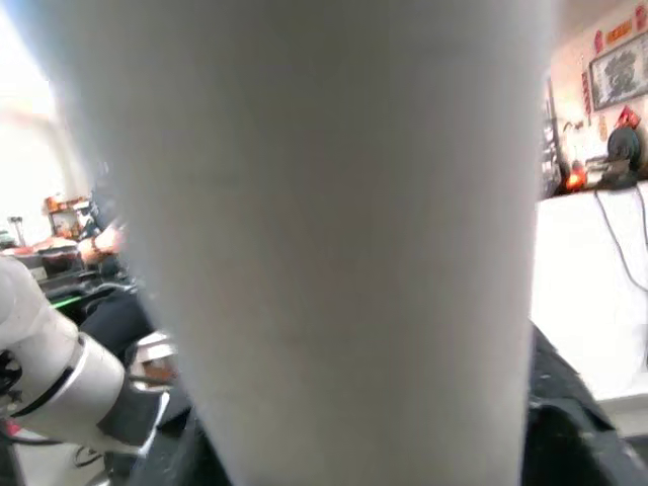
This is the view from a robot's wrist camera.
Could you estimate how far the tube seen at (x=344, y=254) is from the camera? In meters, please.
approx. 0.046 m
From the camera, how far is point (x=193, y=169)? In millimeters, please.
approx. 46 mm
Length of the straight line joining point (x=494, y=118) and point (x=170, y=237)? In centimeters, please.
approx. 4.0 cm
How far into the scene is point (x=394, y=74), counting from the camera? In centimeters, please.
approx. 4.0 cm
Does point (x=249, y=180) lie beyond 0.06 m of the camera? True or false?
false
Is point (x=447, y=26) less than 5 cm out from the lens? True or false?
true
